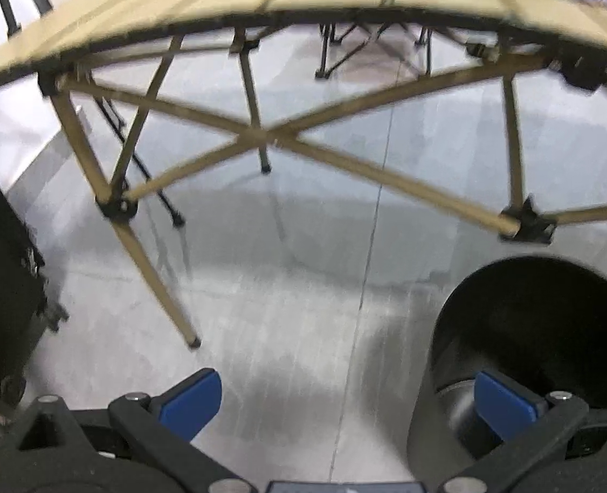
From where this photo was taken, how far away is the spot at pixel x=218, y=56? (Unit: inches) Leave out the unit.
Answer: 55.9
How far back from the spot at pixel x=379, y=464 is the spot at pixel x=56, y=367 along the optical axis? (Unit: inches) Leave out the unit.
Answer: 6.2
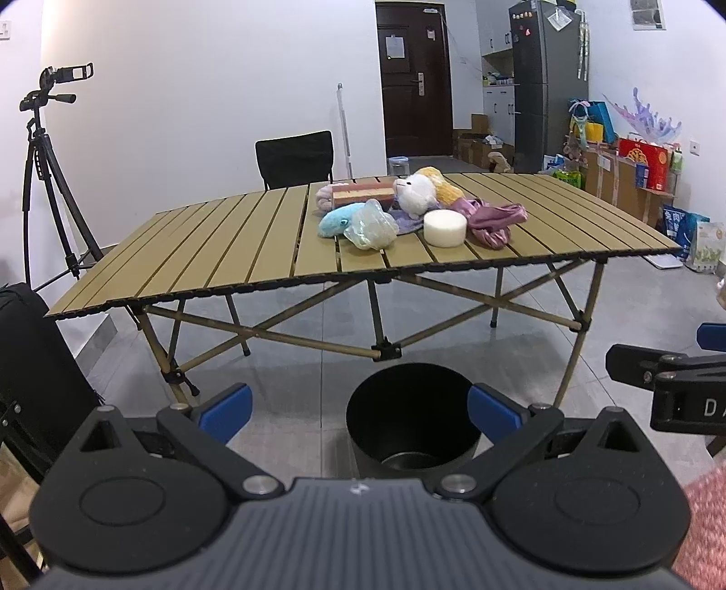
From where this photo was taken, how far away is the spot at pixel x=428, y=104? (Unit: inches) Leave out the unit.
Answer: 146.7
How far back from the spot at pixel x=80, y=188 is the spot at pixel x=428, y=123 along the optical axis? (Unit: inches) Leave out the unit.
Answer: 83.5
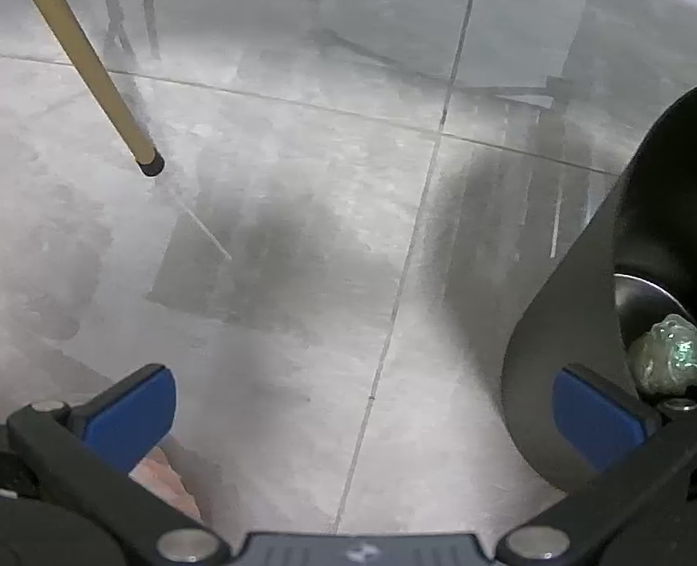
From where this photo was taken, how far away is the spot at pixel x=395, y=0? (Unit: inches) Leave out the unit.
Answer: 22.9
